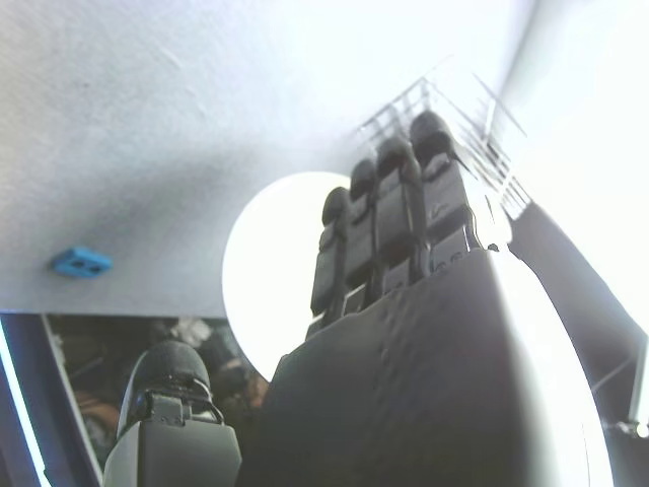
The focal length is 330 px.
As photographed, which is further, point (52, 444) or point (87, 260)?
point (52, 444)

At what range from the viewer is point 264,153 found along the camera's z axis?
316 mm

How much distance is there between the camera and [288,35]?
22.3cm

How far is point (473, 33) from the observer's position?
1.059ft

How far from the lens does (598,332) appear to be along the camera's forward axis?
1.967 feet

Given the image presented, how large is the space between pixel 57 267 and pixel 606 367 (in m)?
0.785

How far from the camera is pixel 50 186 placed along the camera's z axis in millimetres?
220

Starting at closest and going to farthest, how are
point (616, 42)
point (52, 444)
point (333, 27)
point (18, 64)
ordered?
1. point (18, 64)
2. point (333, 27)
3. point (616, 42)
4. point (52, 444)

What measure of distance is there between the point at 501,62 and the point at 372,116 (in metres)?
0.183

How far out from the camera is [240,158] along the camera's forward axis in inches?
11.98

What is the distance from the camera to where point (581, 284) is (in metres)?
0.608

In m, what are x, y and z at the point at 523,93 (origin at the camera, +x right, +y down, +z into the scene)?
(0.237, -0.222, 0.445)

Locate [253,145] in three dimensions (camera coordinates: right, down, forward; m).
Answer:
(-0.084, -0.101, 0.298)

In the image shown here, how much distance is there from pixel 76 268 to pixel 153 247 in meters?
0.068

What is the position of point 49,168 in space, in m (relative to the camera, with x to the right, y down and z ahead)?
(-0.191, -0.058, 0.210)

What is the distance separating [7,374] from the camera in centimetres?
45.2

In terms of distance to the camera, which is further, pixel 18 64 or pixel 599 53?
pixel 599 53

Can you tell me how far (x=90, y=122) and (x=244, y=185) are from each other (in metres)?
0.150

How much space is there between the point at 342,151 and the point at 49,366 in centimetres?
55.8

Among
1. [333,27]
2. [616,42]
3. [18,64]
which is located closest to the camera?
[18,64]

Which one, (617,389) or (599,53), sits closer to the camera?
(599,53)

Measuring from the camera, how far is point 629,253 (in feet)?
1.638

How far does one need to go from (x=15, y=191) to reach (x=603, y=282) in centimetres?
74.4
